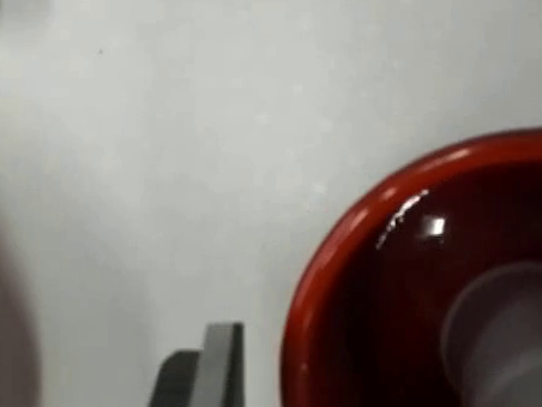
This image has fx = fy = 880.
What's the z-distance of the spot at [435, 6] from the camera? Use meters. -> Somewhere near 0.223m.
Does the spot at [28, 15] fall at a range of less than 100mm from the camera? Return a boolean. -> False
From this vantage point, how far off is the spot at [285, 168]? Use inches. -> The spot at [285, 168] sits about 9.2in away.
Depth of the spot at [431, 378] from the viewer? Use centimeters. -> Estimated at 19.1cm.
